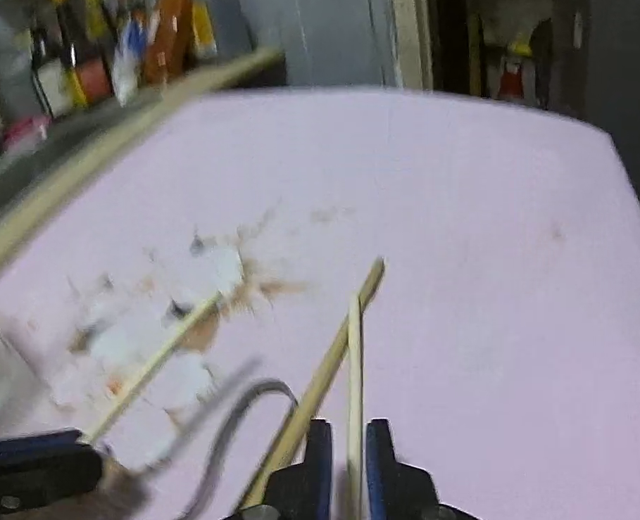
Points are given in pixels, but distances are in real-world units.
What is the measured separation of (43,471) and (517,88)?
66.49 inches

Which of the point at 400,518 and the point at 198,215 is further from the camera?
the point at 198,215

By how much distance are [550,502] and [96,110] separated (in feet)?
2.77

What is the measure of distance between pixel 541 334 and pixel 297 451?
11.2 centimetres

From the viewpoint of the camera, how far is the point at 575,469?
0.381 feet

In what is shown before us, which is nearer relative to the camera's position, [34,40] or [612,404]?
[612,404]

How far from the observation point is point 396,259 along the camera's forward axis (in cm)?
22.1

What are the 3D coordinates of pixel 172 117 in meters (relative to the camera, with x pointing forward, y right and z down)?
(0.483, -0.177, -0.175)

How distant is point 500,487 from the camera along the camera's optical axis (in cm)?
11.9

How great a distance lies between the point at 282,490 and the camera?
82mm

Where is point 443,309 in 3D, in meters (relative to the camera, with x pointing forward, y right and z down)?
(0.188, 0.055, 0.022)

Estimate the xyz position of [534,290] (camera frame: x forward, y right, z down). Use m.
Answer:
(0.186, 0.101, 0.012)

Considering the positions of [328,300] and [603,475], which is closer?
[603,475]

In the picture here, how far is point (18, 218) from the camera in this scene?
0.39 metres

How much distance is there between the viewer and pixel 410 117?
35.1 centimetres

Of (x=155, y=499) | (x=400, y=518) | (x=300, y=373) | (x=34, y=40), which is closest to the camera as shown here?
(x=400, y=518)

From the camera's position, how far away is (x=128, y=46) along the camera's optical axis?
2.121 ft

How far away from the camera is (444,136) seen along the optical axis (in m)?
0.32

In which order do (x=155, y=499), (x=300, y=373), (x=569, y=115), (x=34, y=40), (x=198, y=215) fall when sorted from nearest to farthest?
(x=155, y=499), (x=300, y=373), (x=198, y=215), (x=34, y=40), (x=569, y=115)

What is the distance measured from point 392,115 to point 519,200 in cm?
15.4

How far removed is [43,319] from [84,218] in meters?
0.13

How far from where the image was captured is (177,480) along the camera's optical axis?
14.6 centimetres

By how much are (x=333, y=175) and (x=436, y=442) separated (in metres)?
0.20
